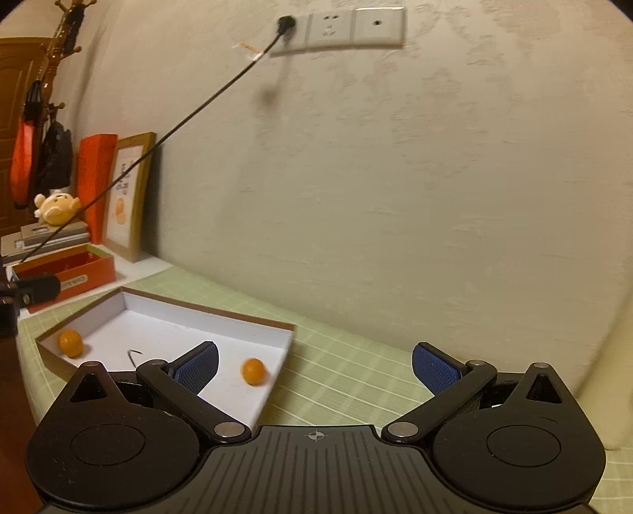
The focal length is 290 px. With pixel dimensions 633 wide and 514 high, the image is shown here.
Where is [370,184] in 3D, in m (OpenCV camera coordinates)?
(0.084, -0.137, 0.448)

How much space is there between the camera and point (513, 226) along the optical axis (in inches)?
14.05

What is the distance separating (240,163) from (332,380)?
1.446ft

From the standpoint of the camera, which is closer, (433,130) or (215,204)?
(433,130)

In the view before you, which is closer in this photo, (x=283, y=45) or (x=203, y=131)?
(x=283, y=45)

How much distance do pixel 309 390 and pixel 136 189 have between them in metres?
0.662

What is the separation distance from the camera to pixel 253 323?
0.426 meters

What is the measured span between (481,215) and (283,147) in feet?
1.163

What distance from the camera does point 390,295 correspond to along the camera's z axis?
1.561 feet

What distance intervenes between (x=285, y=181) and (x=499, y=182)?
36.0 cm

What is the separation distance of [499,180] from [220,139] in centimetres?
53.4

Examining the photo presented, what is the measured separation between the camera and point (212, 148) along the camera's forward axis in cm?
58.2

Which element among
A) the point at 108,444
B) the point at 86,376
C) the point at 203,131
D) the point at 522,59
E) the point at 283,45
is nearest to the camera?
the point at 108,444

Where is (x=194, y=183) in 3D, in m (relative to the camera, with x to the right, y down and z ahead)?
(-0.286, -0.206, 0.630)

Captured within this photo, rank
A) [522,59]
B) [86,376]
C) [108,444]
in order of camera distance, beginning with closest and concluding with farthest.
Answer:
[108,444], [86,376], [522,59]

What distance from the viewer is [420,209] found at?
0.421 m

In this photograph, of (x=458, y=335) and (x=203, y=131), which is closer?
(x=458, y=335)

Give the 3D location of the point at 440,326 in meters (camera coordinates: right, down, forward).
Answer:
(0.199, 0.088, 0.445)

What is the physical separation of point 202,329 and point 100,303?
0.188 metres

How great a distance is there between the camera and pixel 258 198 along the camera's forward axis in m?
0.553

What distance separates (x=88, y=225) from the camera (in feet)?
2.581

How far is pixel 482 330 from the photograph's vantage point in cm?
41.2

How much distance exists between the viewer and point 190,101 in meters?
0.584
